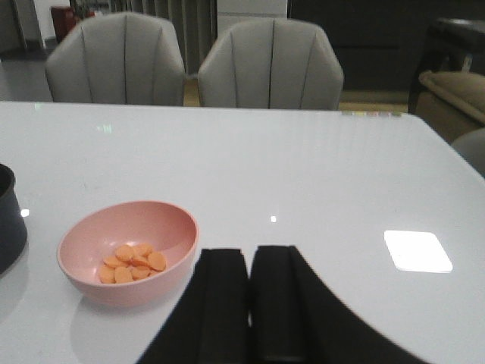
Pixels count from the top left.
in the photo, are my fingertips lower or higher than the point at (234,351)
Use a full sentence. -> The fingertips are higher in the photo.
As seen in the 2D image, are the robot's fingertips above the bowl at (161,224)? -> No.
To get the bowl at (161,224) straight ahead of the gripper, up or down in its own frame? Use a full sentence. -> To aim directly at the bowl at (161,224), the end effector must shift, in its own frame, down.
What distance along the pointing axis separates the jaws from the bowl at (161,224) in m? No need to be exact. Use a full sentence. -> Only counting the approach direction, the bowl at (161,224) is forward of the fingertip plane by 0.28 metres.
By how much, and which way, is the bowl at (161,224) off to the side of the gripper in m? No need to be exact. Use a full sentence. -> Laterally, the bowl at (161,224) lies away from the gripper tips by 0.10 metres left.
